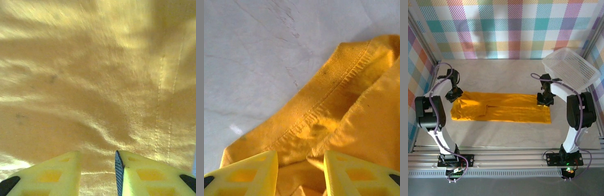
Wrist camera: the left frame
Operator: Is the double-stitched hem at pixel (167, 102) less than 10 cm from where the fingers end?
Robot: yes
